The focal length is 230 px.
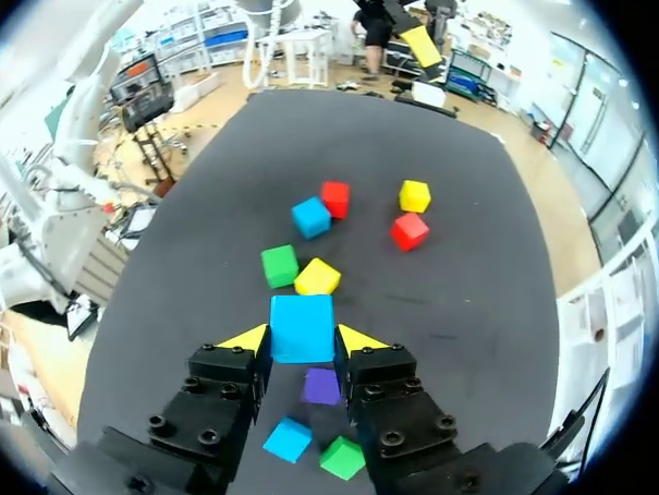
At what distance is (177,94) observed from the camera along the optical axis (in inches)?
70.87

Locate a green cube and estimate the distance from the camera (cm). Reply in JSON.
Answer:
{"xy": [280, 265], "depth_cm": 21.8}

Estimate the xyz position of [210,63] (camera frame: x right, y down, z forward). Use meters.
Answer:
(-2.145, -3.483, 2.854)

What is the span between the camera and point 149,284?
22.2 cm

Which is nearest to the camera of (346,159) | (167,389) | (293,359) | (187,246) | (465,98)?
(293,359)

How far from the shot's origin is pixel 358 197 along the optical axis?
30.6 centimetres

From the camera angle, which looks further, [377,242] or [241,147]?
[241,147]

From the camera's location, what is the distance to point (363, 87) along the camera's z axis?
220.8cm

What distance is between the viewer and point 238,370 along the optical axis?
0.07m

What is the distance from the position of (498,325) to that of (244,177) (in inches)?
16.14

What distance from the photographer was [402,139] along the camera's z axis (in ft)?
1.28

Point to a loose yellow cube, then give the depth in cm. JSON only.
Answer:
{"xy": [317, 277], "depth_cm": 21.3}

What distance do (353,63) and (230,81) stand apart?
1914 mm

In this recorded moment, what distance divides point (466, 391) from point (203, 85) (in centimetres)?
334.5

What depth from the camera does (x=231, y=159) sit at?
340mm

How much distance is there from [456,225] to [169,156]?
2.03m

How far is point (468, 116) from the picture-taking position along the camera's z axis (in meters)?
2.23

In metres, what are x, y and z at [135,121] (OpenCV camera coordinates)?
(-1.312, -0.875, 0.974)

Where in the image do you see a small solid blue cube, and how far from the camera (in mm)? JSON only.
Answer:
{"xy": [301, 328], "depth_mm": 99}

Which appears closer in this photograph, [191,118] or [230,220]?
[230,220]
